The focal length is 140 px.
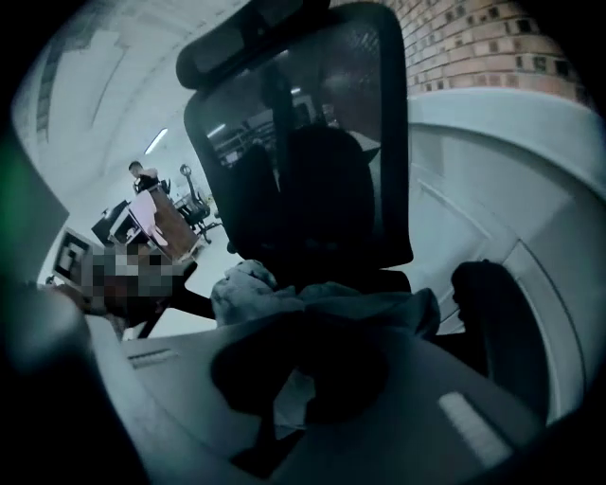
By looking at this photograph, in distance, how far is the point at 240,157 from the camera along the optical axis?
0.871 ft

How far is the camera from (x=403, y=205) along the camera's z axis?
8.75 inches

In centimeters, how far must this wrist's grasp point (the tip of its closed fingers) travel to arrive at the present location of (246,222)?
29.0

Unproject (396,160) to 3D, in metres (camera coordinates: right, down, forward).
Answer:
(0.150, -0.132, 0.191)

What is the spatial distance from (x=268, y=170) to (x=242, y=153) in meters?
0.071

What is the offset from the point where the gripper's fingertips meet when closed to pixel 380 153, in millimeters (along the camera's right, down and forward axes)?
(130, -195, 88)

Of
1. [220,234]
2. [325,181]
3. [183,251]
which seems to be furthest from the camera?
[220,234]

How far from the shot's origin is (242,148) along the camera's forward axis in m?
0.253

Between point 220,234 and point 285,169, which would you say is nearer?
point 285,169

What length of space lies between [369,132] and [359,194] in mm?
107

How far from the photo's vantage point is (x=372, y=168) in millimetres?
210

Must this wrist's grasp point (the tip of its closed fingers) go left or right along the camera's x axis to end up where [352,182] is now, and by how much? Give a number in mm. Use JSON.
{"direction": "right", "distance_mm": 92}

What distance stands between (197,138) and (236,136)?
13.6cm

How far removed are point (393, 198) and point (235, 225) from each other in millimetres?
368

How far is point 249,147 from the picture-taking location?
0.250 metres

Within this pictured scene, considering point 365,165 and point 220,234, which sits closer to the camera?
point 365,165

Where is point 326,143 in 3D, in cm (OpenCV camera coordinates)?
(3.7, -16.6, 21.2)

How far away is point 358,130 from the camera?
186 mm

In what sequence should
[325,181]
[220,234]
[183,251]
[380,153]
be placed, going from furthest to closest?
[220,234] → [183,251] → [325,181] → [380,153]

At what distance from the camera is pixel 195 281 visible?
4.540ft

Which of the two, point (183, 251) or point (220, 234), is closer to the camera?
point (183, 251)

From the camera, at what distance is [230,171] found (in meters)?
0.287

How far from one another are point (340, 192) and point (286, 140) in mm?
138

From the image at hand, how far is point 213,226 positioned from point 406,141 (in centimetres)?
270.1

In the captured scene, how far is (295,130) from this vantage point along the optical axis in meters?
0.213

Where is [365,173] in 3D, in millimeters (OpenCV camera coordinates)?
(103, -115, 219)
